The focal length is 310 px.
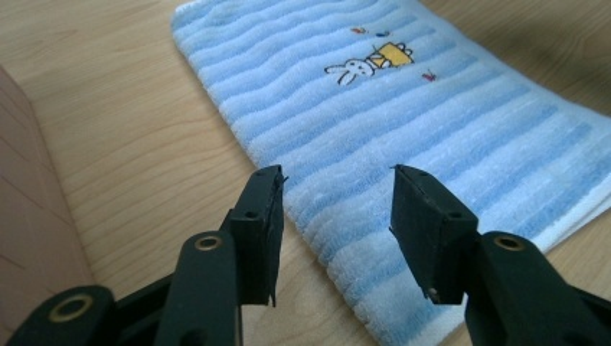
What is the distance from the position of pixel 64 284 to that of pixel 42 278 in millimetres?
15

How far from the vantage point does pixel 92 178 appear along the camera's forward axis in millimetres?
168

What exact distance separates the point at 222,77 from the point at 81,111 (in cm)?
9.3

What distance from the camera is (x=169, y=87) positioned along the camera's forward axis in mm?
207

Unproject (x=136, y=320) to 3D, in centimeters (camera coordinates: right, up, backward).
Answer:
(-3.4, -2.9, -6.2)

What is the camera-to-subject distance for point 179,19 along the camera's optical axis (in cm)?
22.5

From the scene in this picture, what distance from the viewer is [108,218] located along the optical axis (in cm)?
15.4

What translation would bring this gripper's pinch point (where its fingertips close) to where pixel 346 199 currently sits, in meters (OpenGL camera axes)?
(0.009, -0.005, -0.029)

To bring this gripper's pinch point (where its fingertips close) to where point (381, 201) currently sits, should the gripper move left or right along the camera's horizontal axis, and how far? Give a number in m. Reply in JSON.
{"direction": "right", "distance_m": 0.025}

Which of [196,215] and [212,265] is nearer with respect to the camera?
[212,265]

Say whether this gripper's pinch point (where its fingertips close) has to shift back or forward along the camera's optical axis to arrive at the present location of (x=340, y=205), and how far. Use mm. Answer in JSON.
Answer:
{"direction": "forward", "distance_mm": 27}

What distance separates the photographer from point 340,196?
5.64 inches

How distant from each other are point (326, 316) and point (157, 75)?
0.189 metres

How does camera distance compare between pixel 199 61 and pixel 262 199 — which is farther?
pixel 199 61

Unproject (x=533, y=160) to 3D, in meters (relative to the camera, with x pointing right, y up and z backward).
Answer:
(0.113, 0.006, -0.153)

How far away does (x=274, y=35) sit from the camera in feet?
0.693

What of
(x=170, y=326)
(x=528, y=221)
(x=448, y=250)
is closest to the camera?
(x=170, y=326)

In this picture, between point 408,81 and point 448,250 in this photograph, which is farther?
point 408,81

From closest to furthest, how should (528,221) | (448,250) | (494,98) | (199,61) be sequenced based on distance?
(448,250), (528,221), (494,98), (199,61)

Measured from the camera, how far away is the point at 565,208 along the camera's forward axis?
0.460 ft

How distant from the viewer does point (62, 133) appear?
18.7cm

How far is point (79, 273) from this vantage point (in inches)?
4.96

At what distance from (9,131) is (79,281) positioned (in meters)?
0.075

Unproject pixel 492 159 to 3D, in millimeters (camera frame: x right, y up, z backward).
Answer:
(93, 7, -155)

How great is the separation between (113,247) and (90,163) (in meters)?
0.057

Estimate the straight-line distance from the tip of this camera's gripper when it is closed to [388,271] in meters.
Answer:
0.042

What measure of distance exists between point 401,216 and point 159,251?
0.110 meters
